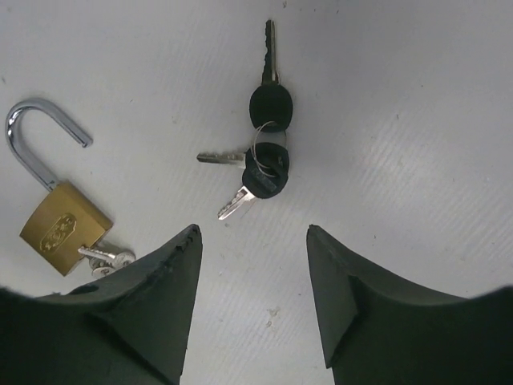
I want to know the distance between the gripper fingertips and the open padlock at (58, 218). 0.177 meters
